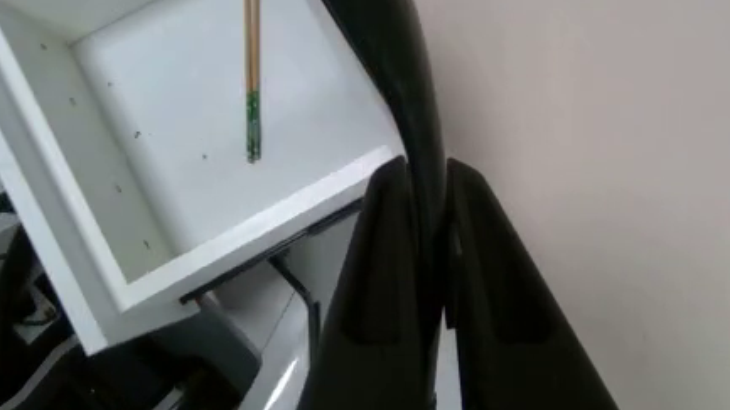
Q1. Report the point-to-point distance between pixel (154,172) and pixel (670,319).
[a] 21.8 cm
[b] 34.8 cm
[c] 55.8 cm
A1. c

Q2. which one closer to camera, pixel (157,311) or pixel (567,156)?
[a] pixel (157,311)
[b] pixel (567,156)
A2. b

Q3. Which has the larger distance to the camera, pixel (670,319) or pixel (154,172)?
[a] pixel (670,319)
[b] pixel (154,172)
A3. b

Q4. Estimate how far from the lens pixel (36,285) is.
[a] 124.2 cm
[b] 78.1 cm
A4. b

